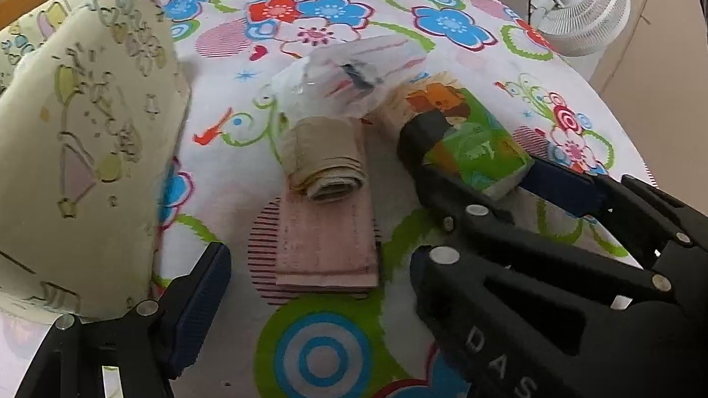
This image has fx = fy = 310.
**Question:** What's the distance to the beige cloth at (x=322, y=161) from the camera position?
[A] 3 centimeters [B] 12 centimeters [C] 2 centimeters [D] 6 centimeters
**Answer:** B

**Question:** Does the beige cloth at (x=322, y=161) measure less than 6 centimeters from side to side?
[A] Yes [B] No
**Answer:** A

